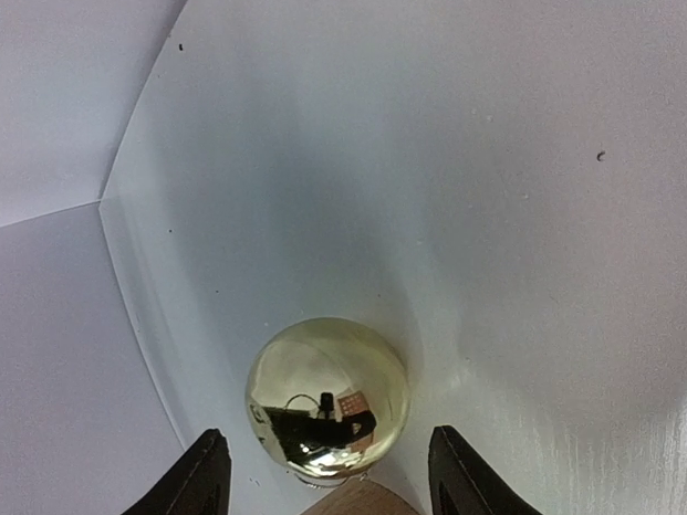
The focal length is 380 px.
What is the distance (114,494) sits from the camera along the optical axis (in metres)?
0.489

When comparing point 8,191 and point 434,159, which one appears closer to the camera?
point 434,159

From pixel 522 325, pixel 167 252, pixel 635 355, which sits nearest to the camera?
pixel 635 355

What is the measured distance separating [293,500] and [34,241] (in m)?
0.563

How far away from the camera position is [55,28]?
0.550ft

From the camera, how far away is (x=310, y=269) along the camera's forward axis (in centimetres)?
15.8

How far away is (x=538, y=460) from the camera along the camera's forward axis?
0.099 metres

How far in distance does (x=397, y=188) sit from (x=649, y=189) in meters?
0.072

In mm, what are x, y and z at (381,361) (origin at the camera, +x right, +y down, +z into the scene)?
(12, 33, 116)

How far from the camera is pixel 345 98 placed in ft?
0.391

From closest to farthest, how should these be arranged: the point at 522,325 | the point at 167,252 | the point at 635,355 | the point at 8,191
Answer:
the point at 635,355
the point at 522,325
the point at 167,252
the point at 8,191

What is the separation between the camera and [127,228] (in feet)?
1.317

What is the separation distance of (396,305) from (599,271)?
0.068 m

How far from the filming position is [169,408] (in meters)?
0.543

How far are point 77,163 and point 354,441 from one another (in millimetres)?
473

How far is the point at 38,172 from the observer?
1.170 feet

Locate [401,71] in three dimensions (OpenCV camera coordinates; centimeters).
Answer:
(1.7, -5.4, 10.1)

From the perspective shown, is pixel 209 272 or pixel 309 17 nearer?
pixel 309 17

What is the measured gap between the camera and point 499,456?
11.0 cm

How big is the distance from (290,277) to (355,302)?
4.0cm

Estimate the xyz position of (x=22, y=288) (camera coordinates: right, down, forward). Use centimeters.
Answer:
(-51.4, 5.2, 45.9)

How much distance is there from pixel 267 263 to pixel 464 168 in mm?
113

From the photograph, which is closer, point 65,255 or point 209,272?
point 209,272
